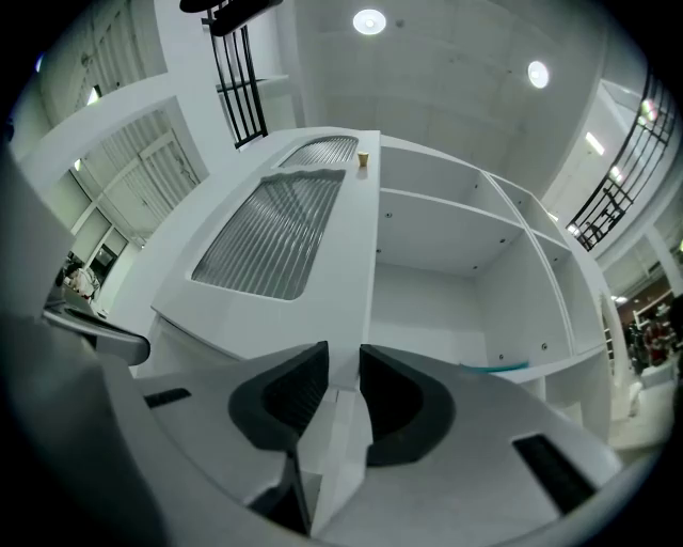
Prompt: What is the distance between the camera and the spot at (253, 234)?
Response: 7.8 inches.

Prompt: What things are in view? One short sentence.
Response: A white cabinet with ribbed glass panels and open shelves, a gripper's two jaws, black railings and round ceiling lights are in view.

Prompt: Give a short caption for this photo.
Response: Gripper facing a white cabinet

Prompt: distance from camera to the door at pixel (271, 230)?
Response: 7.9 inches.

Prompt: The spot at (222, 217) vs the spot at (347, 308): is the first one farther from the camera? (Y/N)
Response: Y.

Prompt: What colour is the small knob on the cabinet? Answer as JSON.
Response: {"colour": "gold"}

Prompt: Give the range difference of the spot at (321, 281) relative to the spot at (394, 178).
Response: -16.4 inches.

